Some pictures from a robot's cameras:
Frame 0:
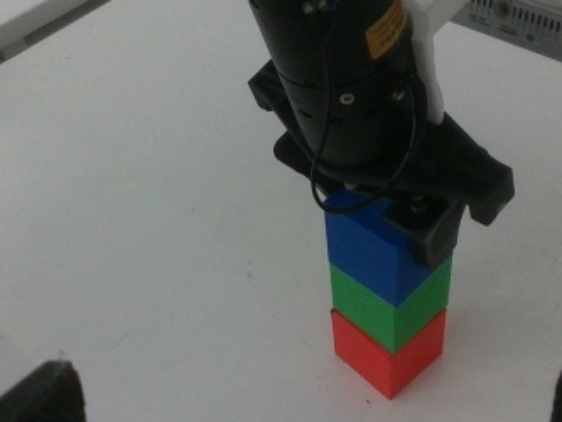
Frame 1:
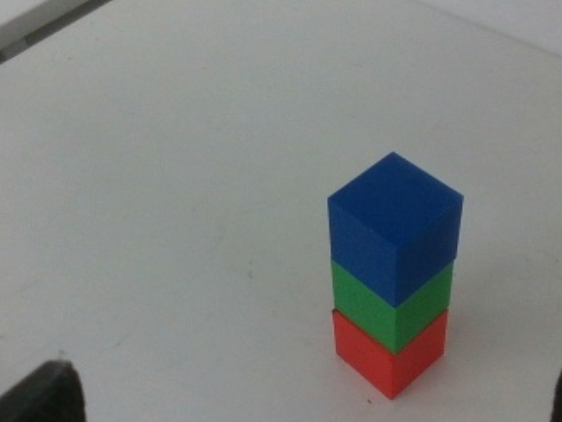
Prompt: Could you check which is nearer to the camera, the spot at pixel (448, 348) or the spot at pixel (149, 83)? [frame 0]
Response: the spot at pixel (448, 348)

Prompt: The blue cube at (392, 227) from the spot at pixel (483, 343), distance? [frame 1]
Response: about 16.6 centimetres

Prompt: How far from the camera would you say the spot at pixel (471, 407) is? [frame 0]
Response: about 47.3 centimetres

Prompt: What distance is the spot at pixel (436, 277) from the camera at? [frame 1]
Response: about 41.9 centimetres

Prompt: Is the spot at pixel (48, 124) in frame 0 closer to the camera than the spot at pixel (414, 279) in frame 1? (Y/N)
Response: N

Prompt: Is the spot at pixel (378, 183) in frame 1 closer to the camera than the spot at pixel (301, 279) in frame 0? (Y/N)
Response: Y

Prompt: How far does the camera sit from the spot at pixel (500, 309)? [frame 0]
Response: about 51.8 centimetres

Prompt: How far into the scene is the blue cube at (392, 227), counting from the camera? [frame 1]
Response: about 37.8 centimetres

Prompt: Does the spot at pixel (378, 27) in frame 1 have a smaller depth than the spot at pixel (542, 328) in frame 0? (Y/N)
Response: N

